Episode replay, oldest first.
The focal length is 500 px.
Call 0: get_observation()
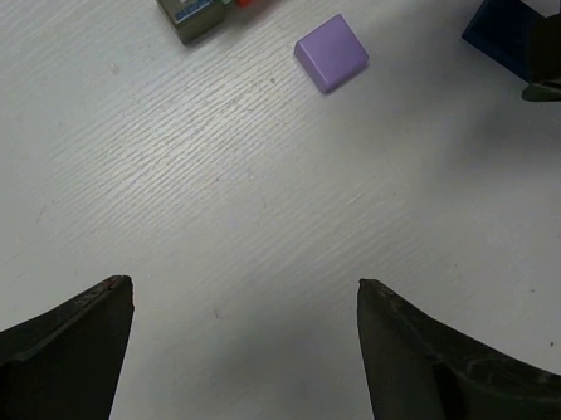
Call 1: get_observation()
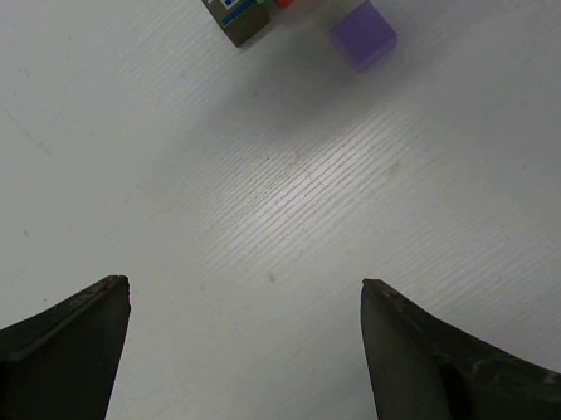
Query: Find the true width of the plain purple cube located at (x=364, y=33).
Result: about 3.2 cm
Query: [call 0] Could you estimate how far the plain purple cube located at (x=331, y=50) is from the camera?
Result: about 27.0 cm
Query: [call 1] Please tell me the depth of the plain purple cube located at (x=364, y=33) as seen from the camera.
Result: about 29.7 cm
